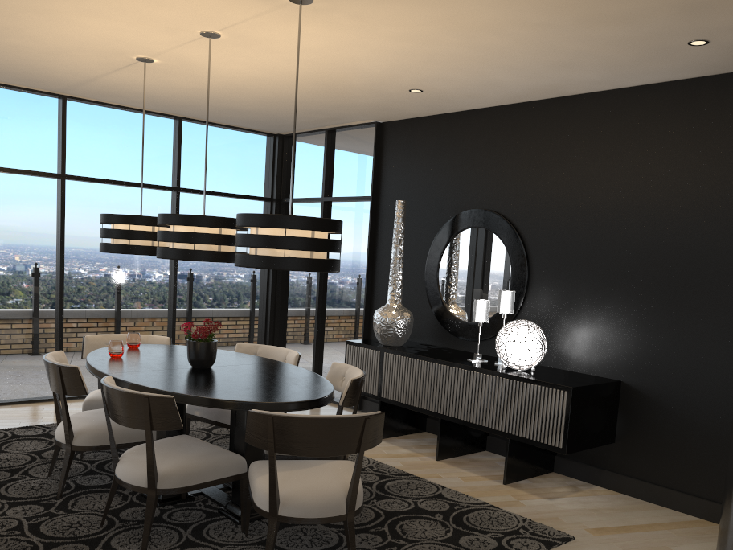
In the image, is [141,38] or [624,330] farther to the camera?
[624,330]

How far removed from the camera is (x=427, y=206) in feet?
20.5

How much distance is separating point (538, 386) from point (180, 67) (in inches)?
130

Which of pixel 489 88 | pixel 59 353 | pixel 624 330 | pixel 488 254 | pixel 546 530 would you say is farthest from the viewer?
pixel 488 254

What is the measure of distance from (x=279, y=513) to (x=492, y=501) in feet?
5.93

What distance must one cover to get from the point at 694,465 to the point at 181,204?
5.16 metres

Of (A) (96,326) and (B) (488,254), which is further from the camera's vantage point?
(A) (96,326)

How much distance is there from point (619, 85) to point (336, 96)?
2111mm

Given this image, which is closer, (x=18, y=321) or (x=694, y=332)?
(x=694, y=332)

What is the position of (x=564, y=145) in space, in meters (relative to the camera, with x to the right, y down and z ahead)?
(1.43, -0.93, 5.24)

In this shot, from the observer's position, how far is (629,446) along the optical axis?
15.6 feet

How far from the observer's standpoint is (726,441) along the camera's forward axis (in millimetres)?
4293

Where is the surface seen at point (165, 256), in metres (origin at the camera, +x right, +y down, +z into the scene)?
(-1.16, -0.11, 4.10)

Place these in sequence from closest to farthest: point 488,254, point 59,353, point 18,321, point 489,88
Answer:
point 59,353, point 489,88, point 488,254, point 18,321

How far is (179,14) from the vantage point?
12.9ft

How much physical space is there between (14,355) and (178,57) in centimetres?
316

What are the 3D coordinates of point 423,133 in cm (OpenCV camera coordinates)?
(50, -123, 631)

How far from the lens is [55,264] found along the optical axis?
21.0 ft

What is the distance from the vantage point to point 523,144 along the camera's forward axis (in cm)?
551

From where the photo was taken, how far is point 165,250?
4.10m

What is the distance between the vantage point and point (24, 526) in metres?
3.54

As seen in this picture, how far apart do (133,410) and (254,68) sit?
2687 mm

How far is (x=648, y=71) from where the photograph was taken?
4.51 m
